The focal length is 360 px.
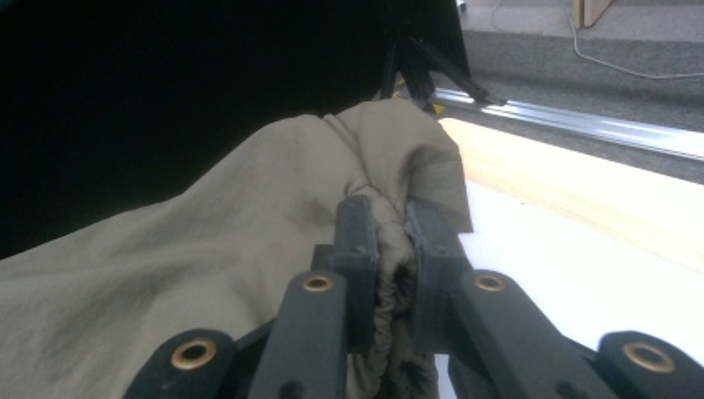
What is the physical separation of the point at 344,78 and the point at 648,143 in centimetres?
100.5

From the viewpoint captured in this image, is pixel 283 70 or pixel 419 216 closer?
pixel 419 216

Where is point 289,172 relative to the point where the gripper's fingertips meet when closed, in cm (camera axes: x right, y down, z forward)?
(-3.2, -1.7, 2.4)

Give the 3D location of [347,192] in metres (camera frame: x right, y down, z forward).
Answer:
(-0.001, -0.002, 0.095)

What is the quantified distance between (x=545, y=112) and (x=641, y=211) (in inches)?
41.80

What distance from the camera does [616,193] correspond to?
0.364 m

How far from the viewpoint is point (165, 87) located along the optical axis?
1.002 m

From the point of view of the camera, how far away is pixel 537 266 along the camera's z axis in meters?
0.337

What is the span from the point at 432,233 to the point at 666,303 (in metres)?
0.308

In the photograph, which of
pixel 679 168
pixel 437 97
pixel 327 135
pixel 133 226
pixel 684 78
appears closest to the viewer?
pixel 327 135

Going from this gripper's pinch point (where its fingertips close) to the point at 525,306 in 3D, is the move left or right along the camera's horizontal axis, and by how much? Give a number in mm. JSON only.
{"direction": "right", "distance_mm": 21}

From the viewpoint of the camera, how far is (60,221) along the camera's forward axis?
95.3 cm

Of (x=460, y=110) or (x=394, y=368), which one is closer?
(x=394, y=368)

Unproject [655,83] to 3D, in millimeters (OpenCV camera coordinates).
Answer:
(992, -377, 1170)

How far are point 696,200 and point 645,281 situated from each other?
10.8 cm

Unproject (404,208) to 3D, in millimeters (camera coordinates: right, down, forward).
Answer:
(14, 2, 95)

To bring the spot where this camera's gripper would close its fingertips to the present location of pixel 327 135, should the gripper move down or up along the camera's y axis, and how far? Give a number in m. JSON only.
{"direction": "up", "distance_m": 0.027}

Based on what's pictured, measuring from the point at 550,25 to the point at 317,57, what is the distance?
1050 millimetres

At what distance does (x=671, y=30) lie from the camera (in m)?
1.261

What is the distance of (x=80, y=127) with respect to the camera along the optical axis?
91.1 cm

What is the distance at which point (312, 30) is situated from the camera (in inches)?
48.47

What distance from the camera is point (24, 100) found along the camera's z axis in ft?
2.733

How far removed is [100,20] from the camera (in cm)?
86.7

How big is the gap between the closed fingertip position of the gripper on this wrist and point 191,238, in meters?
0.107

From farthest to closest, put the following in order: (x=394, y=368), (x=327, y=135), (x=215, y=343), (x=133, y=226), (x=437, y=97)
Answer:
1. (x=437, y=97)
2. (x=133, y=226)
3. (x=327, y=135)
4. (x=394, y=368)
5. (x=215, y=343)

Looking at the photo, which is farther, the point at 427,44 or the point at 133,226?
the point at 427,44

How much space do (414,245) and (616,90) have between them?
1490 millimetres
